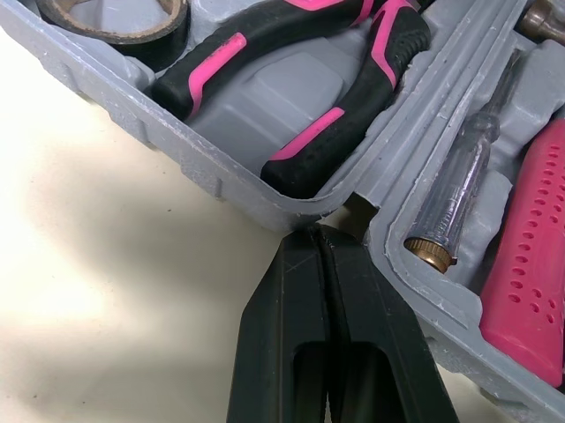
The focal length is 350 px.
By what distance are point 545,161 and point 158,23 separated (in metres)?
0.132

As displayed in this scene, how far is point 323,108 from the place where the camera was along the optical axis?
11.2 centimetres

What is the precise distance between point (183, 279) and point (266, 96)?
61mm

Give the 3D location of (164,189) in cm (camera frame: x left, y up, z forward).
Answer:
(3.3, 0.6, 9.8)

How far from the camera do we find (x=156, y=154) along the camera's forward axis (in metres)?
0.101

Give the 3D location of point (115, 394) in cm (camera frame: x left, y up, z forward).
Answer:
(3.7, -4.1, 7.7)

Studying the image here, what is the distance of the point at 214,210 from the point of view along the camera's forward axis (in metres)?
0.098

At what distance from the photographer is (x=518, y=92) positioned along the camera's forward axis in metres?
0.127

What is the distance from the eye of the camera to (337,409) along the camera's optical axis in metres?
0.065

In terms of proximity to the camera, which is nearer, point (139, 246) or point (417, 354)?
point (417, 354)

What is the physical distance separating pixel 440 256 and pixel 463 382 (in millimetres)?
34

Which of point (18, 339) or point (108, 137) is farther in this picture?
point (108, 137)

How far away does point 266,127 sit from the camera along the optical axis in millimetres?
109

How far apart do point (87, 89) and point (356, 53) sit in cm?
9.1

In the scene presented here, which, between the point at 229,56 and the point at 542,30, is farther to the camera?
the point at 542,30

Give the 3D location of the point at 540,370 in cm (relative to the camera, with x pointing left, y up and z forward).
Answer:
(-5.9, -3.7, 7.9)

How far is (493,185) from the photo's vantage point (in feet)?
0.359

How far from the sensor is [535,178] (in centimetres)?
11.1

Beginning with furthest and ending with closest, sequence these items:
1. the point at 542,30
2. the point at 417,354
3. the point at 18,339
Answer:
the point at 542,30 → the point at 18,339 → the point at 417,354

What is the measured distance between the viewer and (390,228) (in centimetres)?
8.6

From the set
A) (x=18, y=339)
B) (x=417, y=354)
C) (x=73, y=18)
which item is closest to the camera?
(x=417, y=354)

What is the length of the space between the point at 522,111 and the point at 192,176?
0.376 feet

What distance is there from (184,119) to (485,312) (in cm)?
9.4
